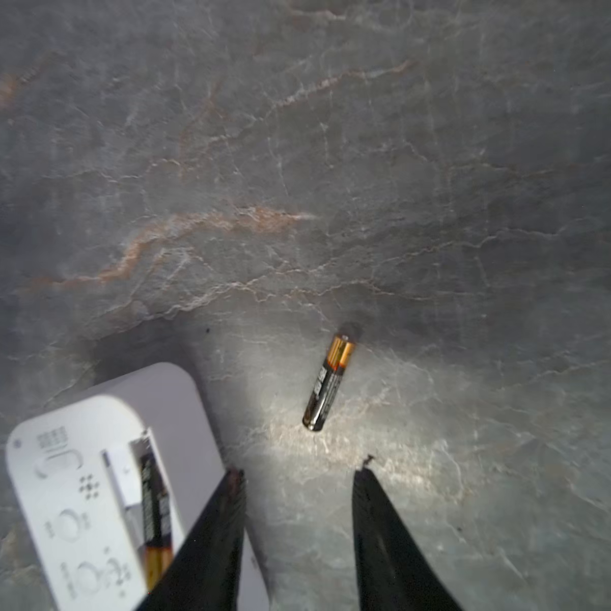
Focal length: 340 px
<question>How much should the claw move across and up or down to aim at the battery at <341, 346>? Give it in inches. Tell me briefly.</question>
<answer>The move is 0.8 inches right and 0.1 inches up.</answer>
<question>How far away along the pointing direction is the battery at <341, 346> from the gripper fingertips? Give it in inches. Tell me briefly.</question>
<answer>About 2.5 inches.</answer>
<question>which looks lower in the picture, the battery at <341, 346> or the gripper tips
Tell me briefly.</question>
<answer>The gripper tips are lower in the picture.</answer>
